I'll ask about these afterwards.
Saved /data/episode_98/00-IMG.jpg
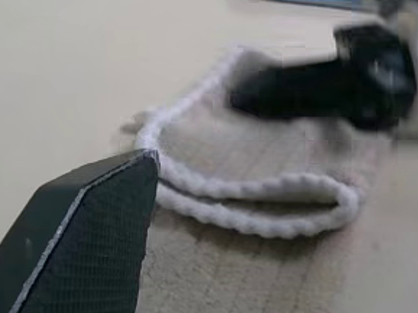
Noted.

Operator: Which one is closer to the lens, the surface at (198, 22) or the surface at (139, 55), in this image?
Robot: The surface at (139, 55)
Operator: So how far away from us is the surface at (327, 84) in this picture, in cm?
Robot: Approx. 28.2 cm
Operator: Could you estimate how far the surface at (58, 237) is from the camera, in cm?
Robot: Approx. 7.2 cm
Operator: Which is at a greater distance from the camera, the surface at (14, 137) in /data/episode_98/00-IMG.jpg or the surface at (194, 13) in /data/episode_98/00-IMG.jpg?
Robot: The surface at (194, 13) in /data/episode_98/00-IMG.jpg
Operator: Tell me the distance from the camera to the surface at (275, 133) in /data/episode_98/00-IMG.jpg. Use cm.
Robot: Approx. 32.4 cm
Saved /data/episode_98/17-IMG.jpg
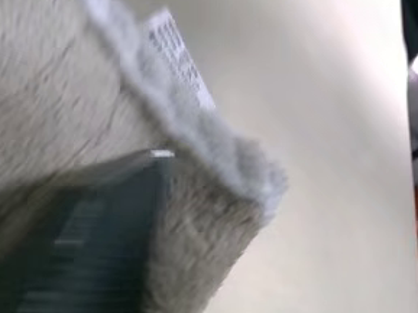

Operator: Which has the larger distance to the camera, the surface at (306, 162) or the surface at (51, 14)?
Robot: The surface at (306, 162)
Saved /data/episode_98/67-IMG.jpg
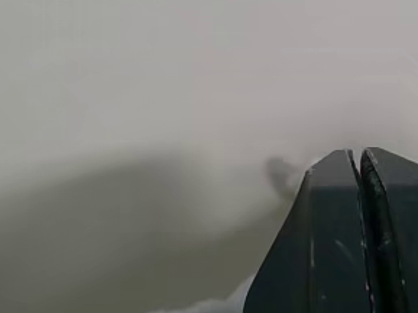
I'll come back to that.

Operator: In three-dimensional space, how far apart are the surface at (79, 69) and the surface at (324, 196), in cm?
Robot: Approx. 6.5 cm
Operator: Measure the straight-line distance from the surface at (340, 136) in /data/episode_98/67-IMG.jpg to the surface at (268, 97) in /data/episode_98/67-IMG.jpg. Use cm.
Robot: Approx. 2.4 cm
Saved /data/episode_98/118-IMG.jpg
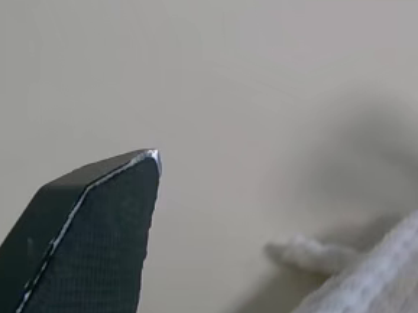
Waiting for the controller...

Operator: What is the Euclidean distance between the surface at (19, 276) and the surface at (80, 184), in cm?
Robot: Approx. 1.8 cm
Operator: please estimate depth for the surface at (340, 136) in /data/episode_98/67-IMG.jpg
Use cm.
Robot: Approx. 15.4 cm
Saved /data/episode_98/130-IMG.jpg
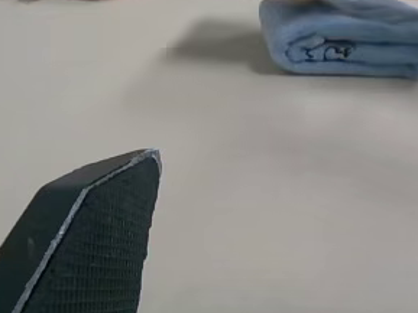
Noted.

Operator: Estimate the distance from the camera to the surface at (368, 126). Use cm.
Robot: Approx. 39.2 cm
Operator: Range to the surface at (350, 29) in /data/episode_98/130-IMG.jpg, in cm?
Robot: Approx. 46.2 cm
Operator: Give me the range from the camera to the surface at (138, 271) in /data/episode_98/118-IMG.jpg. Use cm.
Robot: Approx. 9.7 cm
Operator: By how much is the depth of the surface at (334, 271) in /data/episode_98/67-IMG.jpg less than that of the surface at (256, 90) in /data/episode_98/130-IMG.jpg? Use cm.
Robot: 38.0 cm
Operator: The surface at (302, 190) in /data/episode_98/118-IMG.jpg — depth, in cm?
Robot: Approx. 24.1 cm
